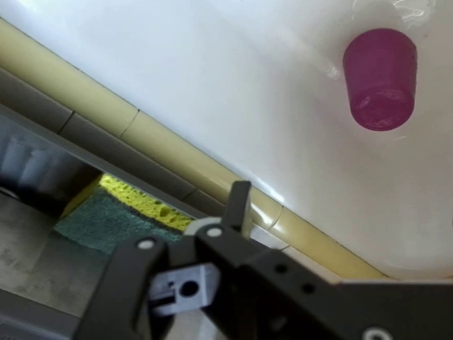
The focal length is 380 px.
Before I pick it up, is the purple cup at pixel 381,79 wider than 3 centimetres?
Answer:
Yes
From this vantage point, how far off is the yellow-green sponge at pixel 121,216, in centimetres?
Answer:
About 23.8 centimetres
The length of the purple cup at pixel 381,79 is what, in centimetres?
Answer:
About 10.4 centimetres
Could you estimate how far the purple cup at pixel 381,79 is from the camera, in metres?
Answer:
About 0.338 metres
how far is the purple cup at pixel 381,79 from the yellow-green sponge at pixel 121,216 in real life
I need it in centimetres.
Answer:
About 23.8 centimetres
